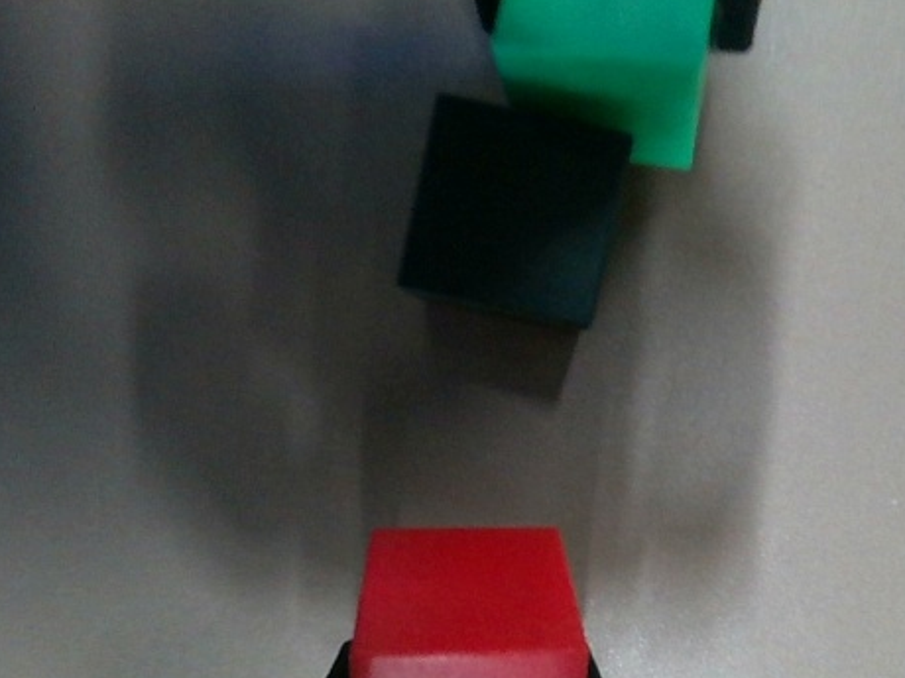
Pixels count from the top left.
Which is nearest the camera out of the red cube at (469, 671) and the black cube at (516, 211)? Looks like the red cube.
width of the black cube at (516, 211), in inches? The black cube at (516, 211): about 1.5 in.
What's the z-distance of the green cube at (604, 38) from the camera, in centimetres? Around 12.8 cm.
